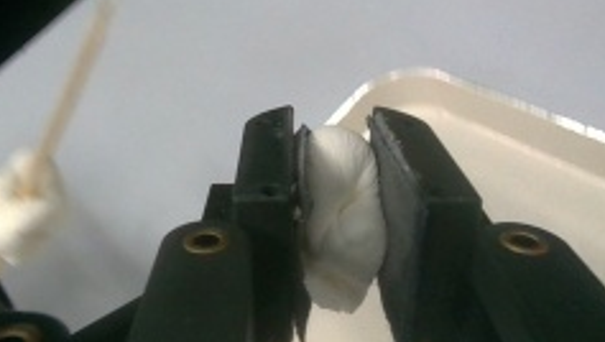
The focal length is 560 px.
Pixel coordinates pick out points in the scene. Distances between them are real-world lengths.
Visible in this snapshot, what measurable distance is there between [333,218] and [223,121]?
23.0 centimetres

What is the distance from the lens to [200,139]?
31.2 cm

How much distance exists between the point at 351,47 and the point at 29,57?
286 millimetres

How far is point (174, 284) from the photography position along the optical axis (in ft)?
0.209

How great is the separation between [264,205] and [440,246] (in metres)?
0.024

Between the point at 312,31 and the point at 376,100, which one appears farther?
the point at 312,31

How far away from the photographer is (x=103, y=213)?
306 millimetres

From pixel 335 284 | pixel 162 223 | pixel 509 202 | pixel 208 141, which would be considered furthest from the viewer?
pixel 208 141

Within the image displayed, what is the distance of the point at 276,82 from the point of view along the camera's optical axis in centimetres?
31.5

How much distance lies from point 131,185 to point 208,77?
3.20 inches

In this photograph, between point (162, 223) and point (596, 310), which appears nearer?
point (596, 310)

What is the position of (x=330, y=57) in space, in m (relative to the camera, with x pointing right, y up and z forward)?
(0.016, 0.064, 0.310)

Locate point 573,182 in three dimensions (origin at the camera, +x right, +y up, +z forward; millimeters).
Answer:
(104, -4, 220)

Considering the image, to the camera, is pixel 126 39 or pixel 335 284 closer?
pixel 335 284

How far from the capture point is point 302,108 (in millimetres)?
297

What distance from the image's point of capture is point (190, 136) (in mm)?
316

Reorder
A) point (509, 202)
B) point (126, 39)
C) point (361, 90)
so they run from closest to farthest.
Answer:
point (509, 202) < point (361, 90) < point (126, 39)

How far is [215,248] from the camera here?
2.76 inches

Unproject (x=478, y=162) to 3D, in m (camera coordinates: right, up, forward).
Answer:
(0.075, 0.004, 0.240)

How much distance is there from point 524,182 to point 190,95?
0.653 feet

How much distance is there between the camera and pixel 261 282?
0.080 meters

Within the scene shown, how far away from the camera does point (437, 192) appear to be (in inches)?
2.98

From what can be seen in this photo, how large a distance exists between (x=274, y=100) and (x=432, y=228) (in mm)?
239
